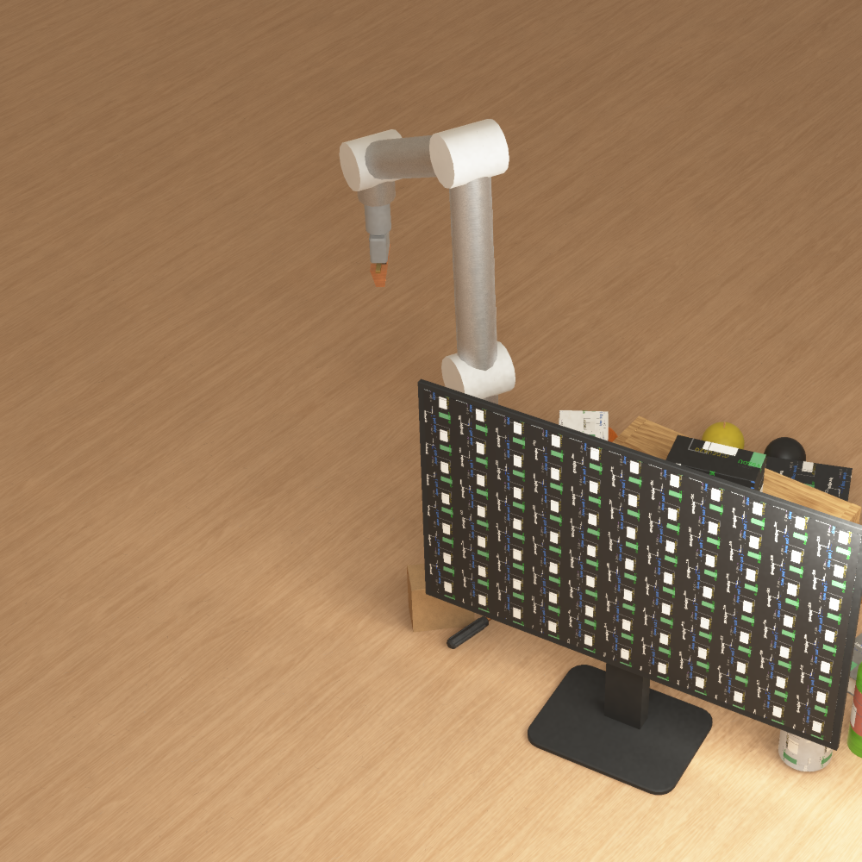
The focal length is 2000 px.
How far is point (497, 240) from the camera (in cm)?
371.7
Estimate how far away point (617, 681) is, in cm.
271.7
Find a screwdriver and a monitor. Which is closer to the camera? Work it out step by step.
Screwdriver: pixel (467, 632), depth ≈ 289.8 cm
Monitor: pixel (638, 584), depth ≈ 257.3 cm
Depths: 257.3 < 289.8
Closer: monitor
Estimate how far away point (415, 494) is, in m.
3.162
